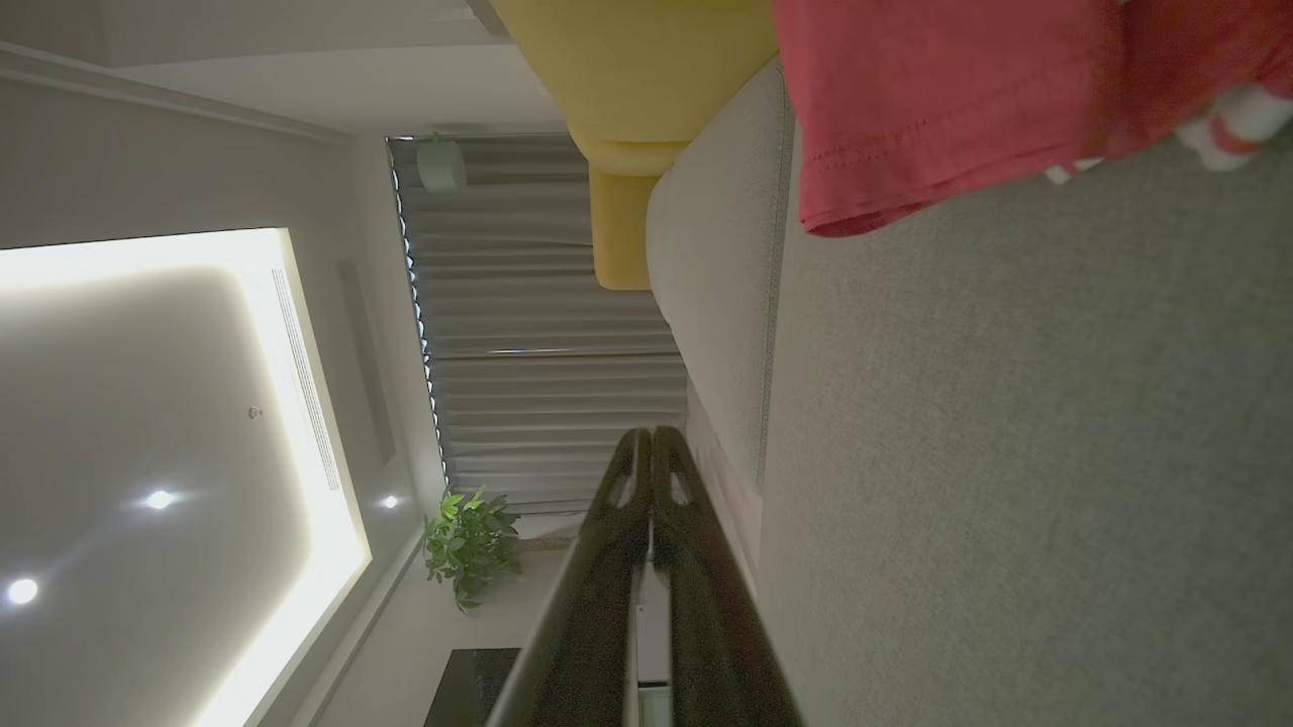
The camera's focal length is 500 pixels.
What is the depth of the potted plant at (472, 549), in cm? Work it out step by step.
Real size ≈ 58.9 cm
Edges: (426, 555), (514, 545)
Size in pixels = √((514 − 426)² + (555 − 545)²) = 89 px
Distance = focal length × real size / size in pixels = 500 × 58.9 / 89 = 330.9 cm
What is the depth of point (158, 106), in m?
1.785
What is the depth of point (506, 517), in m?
3.428
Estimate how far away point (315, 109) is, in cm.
232.5
